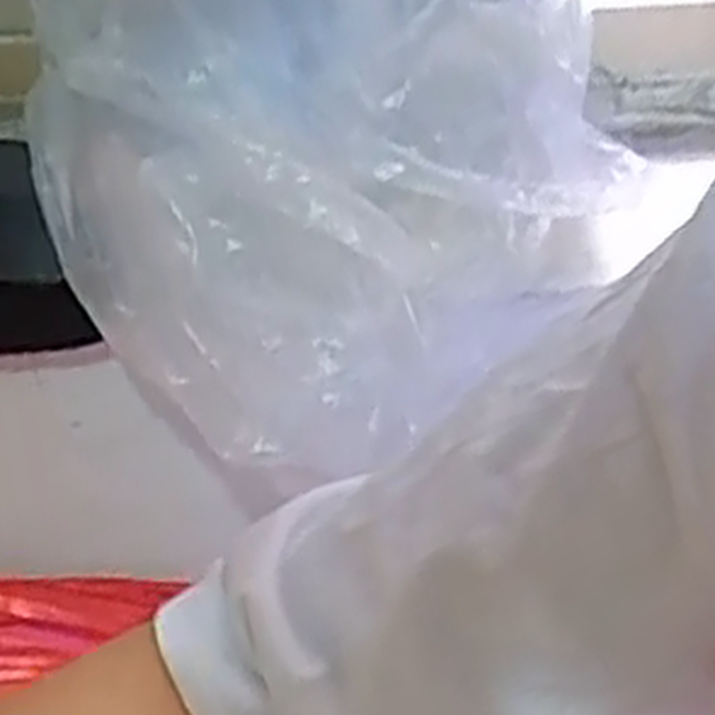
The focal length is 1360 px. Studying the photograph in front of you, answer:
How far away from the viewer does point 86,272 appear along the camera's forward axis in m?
0.45

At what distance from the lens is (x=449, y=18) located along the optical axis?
1.420 feet

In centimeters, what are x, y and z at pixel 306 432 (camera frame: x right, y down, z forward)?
(-1.6, 2.3, 42.7)

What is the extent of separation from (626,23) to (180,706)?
0.34m

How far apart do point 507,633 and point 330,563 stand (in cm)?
5.0

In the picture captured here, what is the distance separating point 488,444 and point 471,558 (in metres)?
0.03

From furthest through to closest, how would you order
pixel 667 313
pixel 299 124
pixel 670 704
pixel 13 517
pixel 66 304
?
pixel 13 517, pixel 66 304, pixel 299 124, pixel 670 704, pixel 667 313

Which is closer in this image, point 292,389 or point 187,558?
point 292,389

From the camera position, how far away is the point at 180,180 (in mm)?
419

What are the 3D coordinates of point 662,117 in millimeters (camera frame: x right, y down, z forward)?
(132, -104, 582)

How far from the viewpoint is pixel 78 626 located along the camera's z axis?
55.7cm

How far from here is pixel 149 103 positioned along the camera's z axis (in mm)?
421

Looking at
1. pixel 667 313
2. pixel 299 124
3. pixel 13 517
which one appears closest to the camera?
pixel 667 313

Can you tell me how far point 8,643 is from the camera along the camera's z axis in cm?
54.7

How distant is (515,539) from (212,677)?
82mm

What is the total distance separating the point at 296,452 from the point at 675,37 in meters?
0.25

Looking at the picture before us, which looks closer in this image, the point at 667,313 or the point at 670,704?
the point at 667,313

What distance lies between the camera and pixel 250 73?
0.42 metres

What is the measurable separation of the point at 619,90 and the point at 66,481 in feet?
0.92

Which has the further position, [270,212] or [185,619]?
[270,212]

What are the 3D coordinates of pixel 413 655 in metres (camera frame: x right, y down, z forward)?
(0.012, 0.064, 0.299)

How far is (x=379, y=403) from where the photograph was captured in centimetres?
43.2

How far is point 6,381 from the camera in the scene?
514 millimetres
